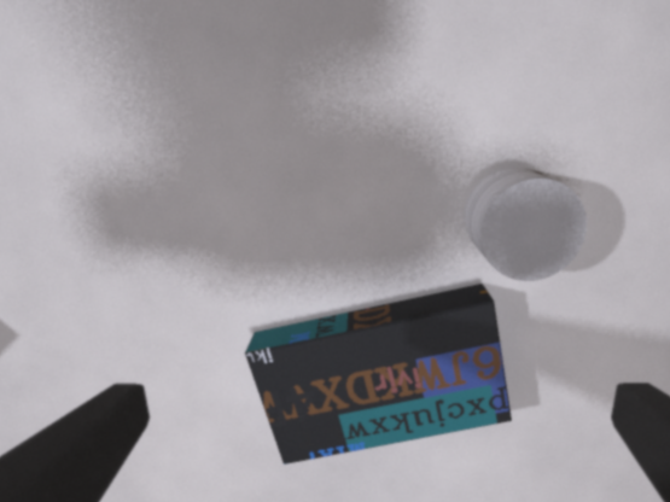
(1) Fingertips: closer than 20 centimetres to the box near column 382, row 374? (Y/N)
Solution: Y
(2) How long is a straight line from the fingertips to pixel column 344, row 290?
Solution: Roughly 9.9 centimetres
